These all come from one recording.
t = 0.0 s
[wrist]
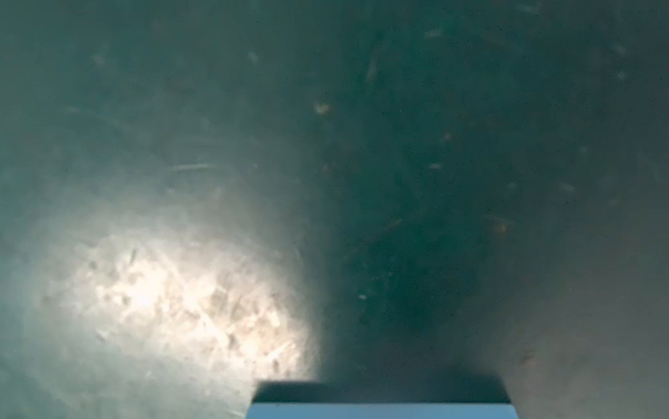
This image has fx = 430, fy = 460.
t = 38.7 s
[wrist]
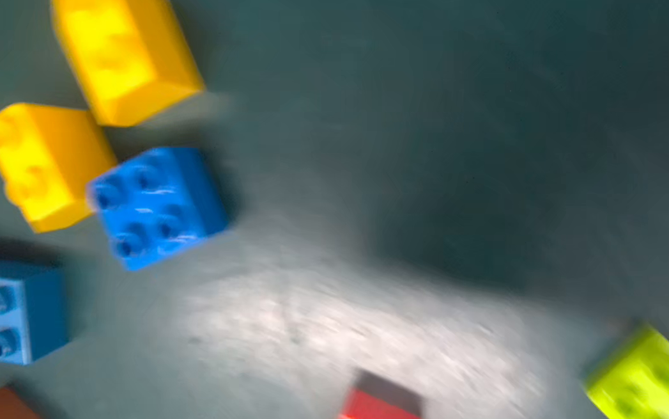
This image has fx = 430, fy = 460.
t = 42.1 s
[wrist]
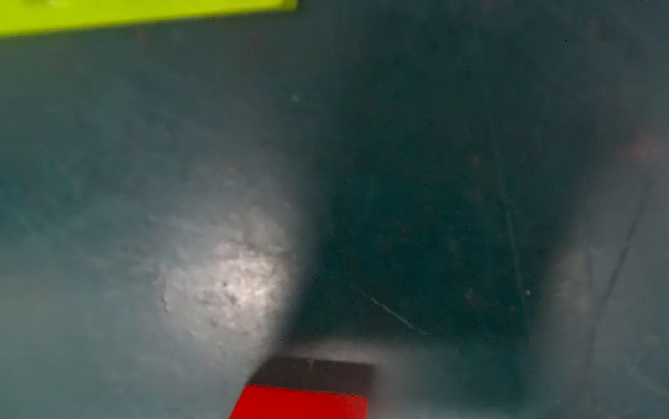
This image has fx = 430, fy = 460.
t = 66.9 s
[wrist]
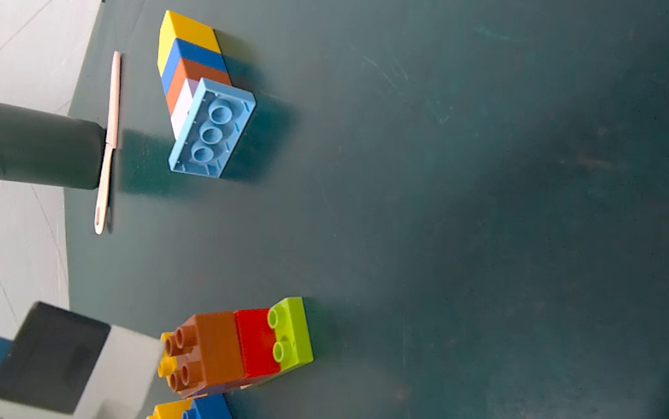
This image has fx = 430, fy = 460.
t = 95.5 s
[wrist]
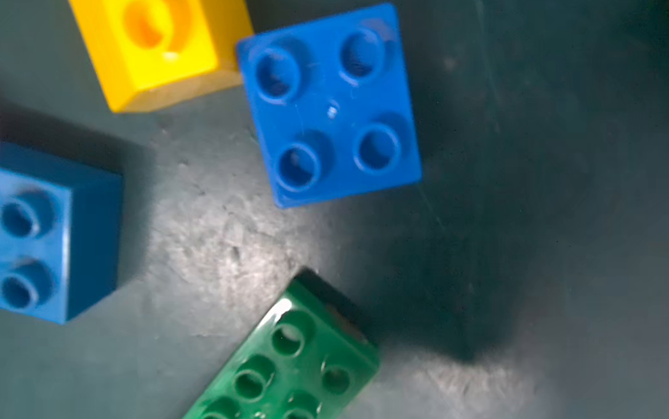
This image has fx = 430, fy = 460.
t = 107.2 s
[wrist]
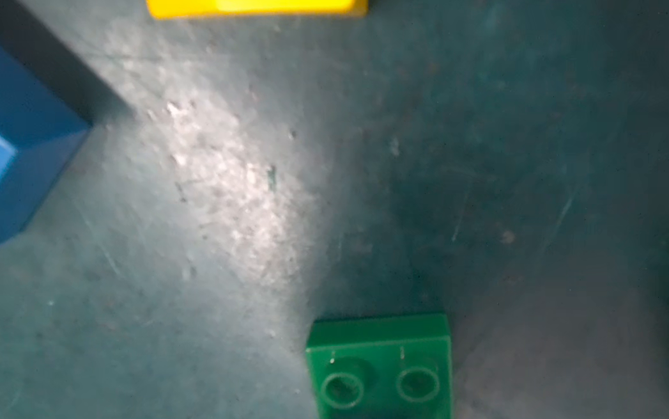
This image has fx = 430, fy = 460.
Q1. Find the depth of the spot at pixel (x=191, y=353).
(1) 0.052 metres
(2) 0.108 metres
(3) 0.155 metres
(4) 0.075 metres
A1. 2

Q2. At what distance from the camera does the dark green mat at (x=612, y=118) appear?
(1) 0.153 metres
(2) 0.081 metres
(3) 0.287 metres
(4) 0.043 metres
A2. 2

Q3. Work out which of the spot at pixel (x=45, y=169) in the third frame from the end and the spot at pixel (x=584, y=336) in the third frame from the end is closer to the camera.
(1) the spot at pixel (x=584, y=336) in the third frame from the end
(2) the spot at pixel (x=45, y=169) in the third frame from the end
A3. 1

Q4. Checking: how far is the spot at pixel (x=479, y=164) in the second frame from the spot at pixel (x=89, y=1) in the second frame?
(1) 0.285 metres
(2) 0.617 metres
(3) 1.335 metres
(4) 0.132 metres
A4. 4

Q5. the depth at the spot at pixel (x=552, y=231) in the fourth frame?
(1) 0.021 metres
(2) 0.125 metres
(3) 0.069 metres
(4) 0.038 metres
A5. 2

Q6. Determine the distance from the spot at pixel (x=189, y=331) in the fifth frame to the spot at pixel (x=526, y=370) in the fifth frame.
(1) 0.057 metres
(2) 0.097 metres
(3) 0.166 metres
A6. 2

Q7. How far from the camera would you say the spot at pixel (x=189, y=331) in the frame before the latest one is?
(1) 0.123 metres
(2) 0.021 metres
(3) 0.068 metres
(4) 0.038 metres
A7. 1

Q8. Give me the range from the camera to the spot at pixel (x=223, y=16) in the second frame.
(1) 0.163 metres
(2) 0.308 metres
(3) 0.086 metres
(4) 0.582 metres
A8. 1

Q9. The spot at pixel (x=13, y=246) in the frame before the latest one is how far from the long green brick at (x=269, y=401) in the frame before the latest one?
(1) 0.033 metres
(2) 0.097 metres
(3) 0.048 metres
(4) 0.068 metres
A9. 4

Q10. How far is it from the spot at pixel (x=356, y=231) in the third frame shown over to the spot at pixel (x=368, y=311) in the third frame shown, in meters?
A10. 0.018 metres

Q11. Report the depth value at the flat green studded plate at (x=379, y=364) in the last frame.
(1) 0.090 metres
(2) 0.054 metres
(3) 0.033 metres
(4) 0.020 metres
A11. 1

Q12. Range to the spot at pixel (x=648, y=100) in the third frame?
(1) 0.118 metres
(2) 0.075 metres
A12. 2

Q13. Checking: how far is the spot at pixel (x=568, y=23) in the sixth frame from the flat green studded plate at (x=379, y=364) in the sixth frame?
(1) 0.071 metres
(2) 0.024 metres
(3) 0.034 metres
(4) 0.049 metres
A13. 1

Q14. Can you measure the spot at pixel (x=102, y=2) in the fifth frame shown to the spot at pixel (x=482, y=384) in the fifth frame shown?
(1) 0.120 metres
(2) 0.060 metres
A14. 1

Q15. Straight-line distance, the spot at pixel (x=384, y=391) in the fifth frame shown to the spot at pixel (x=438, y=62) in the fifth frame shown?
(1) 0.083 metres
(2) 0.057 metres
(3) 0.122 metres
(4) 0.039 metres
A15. 1

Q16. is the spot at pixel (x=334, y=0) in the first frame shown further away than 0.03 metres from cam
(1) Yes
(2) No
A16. 1

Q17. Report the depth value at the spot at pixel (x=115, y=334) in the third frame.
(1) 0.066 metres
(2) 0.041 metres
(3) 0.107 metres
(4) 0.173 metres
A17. 3

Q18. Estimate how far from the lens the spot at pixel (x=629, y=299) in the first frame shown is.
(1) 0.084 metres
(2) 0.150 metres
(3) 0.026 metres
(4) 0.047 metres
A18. 1

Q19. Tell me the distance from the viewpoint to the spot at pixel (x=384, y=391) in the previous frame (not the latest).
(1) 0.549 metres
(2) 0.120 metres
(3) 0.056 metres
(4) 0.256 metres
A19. 2

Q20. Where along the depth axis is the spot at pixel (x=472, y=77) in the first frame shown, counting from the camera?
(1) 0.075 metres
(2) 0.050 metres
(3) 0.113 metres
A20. 1

